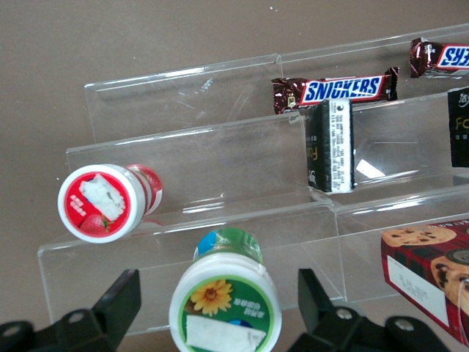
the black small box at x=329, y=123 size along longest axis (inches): 3
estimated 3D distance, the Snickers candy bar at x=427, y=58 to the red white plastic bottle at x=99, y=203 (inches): 14
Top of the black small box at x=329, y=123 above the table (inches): 6
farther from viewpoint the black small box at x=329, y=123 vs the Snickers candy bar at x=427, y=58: Snickers candy bar
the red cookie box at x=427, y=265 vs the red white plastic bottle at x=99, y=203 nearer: red cookie box
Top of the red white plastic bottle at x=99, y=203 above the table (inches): 7
